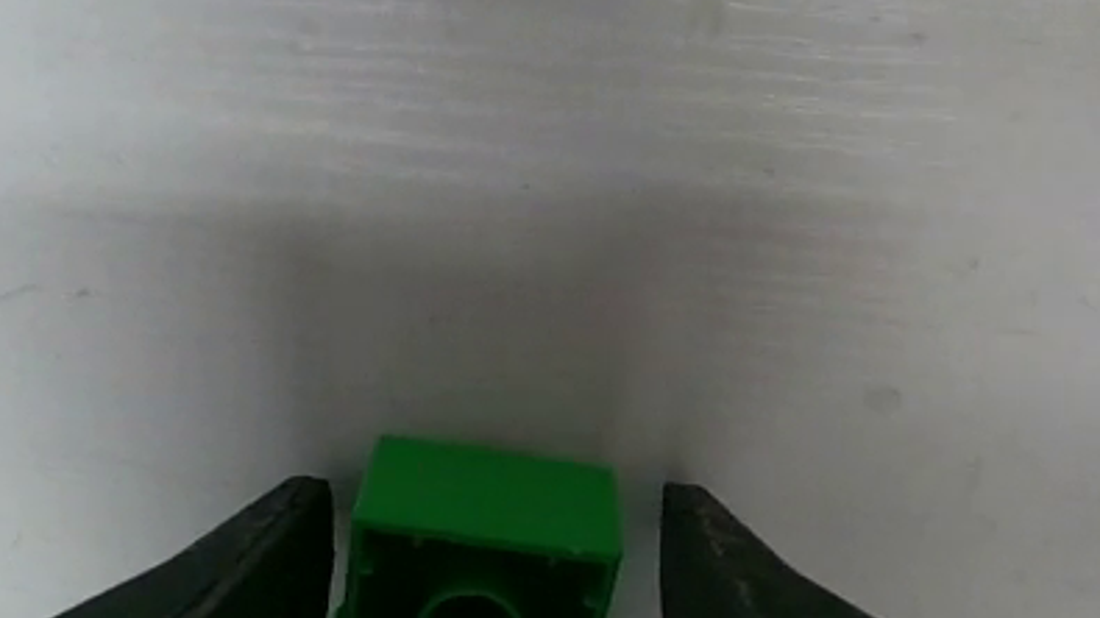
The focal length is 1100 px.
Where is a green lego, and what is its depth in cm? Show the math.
Location: (485, 552)
Opposite edges: (348, 573), (605, 609)
Apparent span = √((605 − 348)² + (609 − 573)²) = 260 px
Actual span ≈ 3.2 cm
Depth = focal length × actual span / apparent span = 1100 × 3.2 / 260 = 13.5 cm
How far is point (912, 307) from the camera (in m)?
0.136
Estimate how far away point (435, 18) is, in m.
0.121
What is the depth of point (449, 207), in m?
0.132
